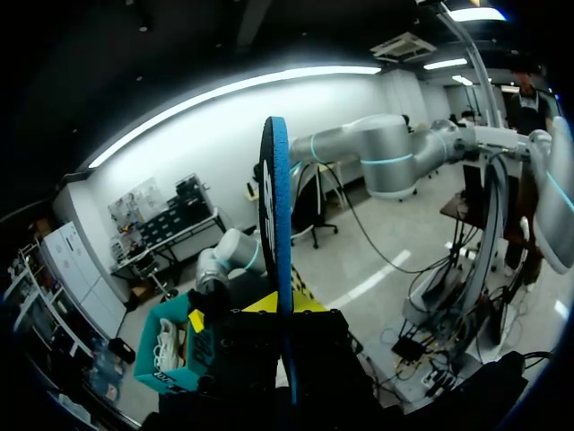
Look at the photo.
The direct distance between the surface at [190, 155] and the surface at [423, 215] works out to 12 ft.
Looking through the camera, the surface at [355, 324] is about 4 ft away.
From the viewpoint of this photo, the surface at [131, 237] is 8 ft away.
The surface at [190, 155] has a depth from the camera of 9 ft.
The camera is separated from the surface at [181, 281] by 9 ft.
The actual distance between the surface at [355, 324] and the surface at [334, 74] is close to 14 ft.
